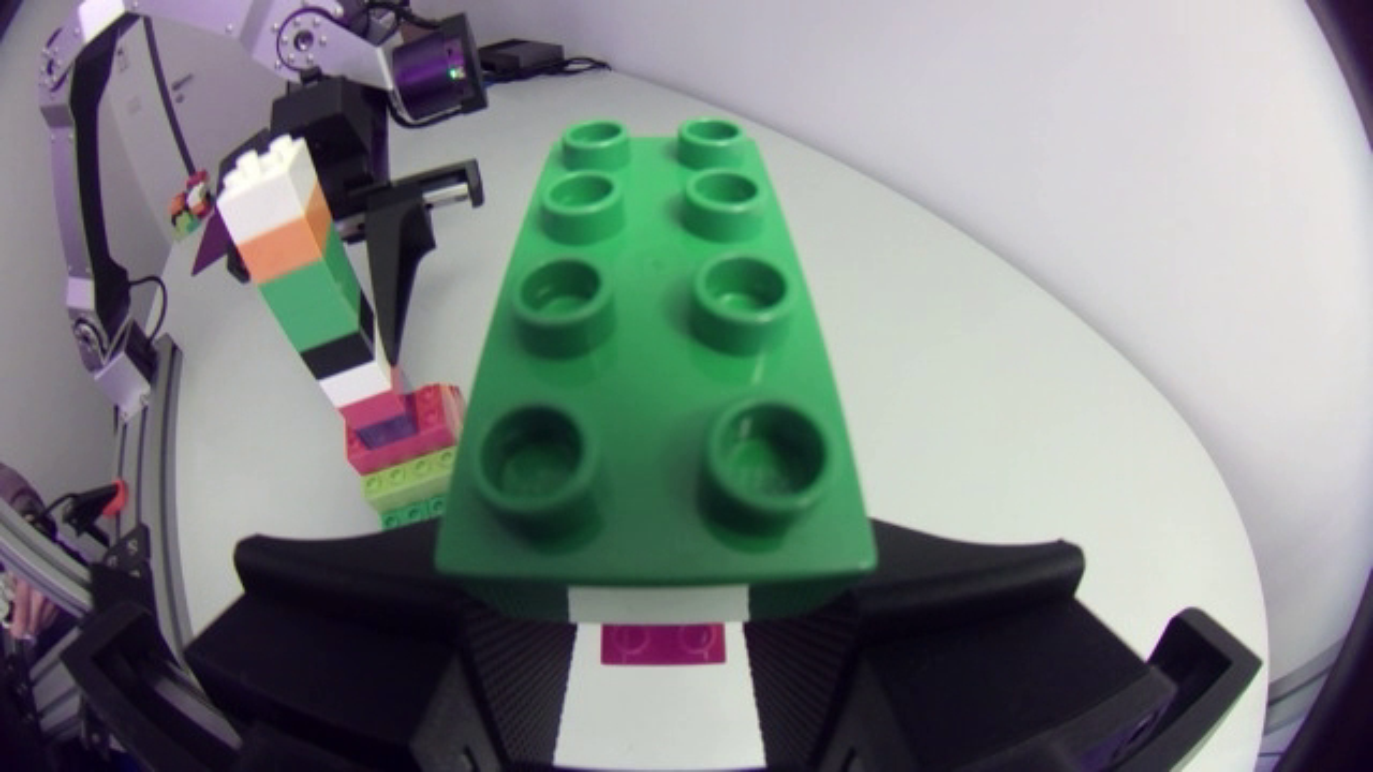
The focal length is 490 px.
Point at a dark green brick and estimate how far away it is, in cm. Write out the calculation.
Location: (668, 365)
Opposite edges: (476, 373), (830, 368)
Span in the image = √((830 − 476)² + (373 − 368)²) = 354 px
Physical span ≈ 4.7 cm
Depth = focal length × physical span ÷ span in the image = 490 × 4.7 ÷ 354 = 6.5 cm
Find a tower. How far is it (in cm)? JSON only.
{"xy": [312, 266], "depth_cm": 14.2}
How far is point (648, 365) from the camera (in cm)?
6.2
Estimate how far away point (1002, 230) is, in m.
0.478
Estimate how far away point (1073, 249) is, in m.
0.407
